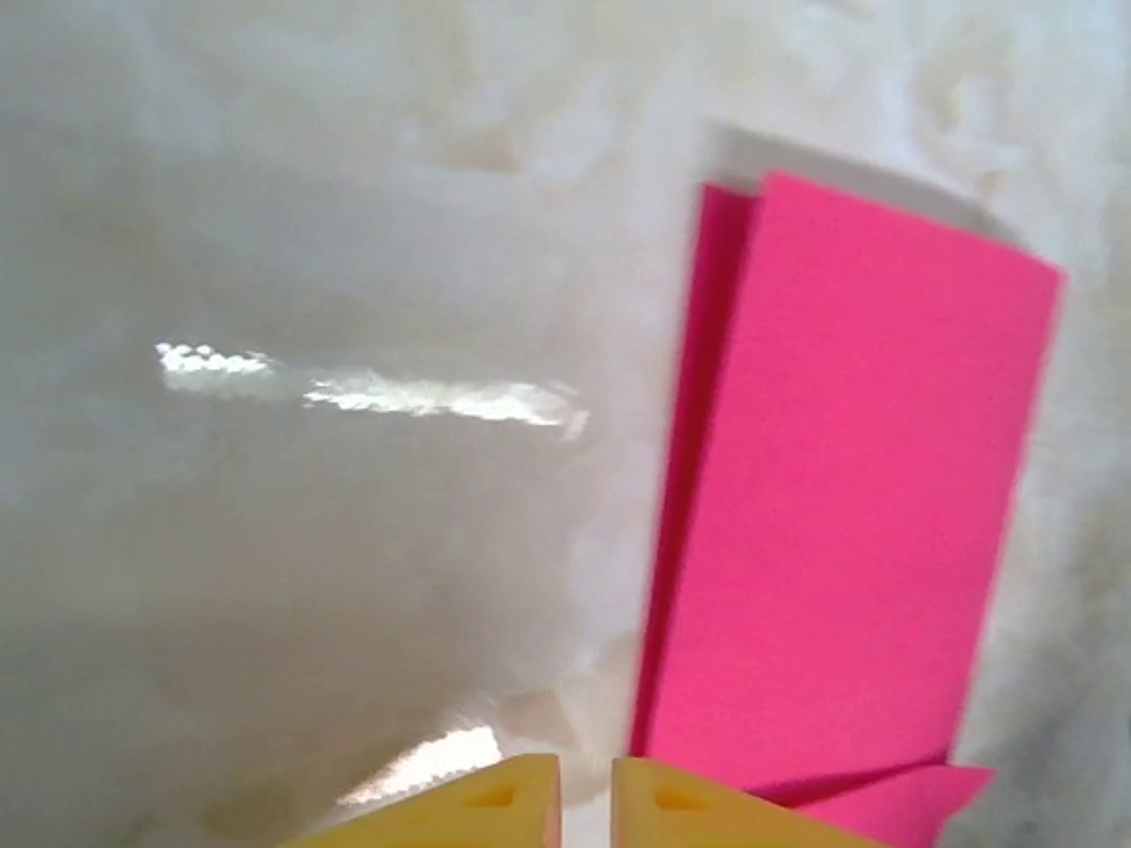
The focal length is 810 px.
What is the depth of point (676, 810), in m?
0.077
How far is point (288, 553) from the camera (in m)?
0.085
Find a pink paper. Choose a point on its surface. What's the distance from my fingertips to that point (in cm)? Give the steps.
Where the fingertips would meet: at (588, 794), depth ≈ 9.4 cm
Pink paper: at (889, 329), depth ≈ 12.8 cm
Ahead = object depth - fingertip depth = 12.8 - 9.4 = 3.4 cm
Right of the fingertips ≈ 4.8 cm
Down from the fingertips ≈ -6.1 cm
Straight-line distance = √(ahead² + right² + down²) = √(3.4² + 4.8² + (-6.1)²) = 8.5 cm
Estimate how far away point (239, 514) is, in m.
0.081
